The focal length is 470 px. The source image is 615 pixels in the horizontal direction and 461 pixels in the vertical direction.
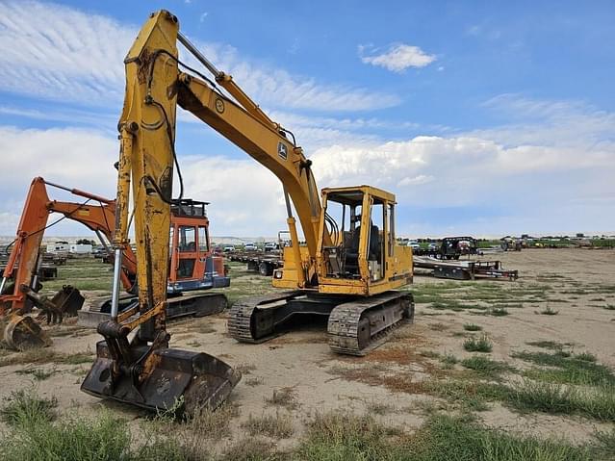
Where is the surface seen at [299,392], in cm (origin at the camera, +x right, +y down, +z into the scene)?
(-10, 217, 633)

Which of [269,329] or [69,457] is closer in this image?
[69,457]

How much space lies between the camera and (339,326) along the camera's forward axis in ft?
26.4

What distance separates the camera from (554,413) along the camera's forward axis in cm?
546

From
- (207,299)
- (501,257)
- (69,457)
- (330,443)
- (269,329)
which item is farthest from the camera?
(501,257)

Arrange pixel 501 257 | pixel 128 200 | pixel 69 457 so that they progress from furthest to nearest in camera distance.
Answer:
pixel 501 257 > pixel 128 200 > pixel 69 457

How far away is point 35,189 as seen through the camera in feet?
33.2

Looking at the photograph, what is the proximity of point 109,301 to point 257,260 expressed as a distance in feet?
62.1

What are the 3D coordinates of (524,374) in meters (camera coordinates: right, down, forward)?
(3.25, 2.17, 7.07)

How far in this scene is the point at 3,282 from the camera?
9045mm

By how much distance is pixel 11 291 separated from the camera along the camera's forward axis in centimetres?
1092

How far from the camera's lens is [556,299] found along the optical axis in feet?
52.1

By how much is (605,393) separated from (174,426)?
16.6 ft

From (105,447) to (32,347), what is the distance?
597cm

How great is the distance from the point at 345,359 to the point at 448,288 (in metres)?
13.4

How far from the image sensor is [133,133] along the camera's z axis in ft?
17.5

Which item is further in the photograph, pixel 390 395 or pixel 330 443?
pixel 390 395

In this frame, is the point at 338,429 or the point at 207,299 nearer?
the point at 338,429

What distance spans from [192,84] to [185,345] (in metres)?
5.24

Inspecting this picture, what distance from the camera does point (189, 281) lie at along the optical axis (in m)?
12.2

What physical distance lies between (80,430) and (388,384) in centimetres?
410

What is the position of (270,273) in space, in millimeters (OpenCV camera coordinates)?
(-2182, 2587, 28143)

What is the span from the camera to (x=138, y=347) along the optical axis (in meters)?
5.44
